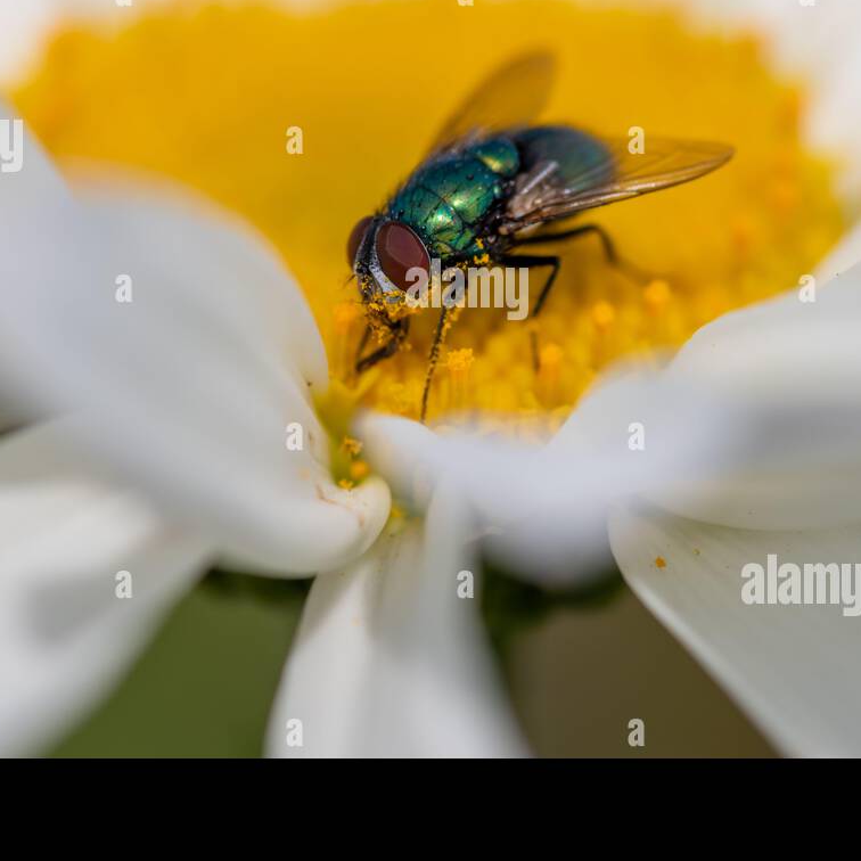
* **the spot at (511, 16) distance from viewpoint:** 7 centimetres.
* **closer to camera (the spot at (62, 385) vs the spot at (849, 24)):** The spot at (62, 385).
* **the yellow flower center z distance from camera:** 7 centimetres.
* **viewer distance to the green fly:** 6 centimetres.
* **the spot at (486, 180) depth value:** 6 centimetres.
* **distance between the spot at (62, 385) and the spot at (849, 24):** 3 centimetres.
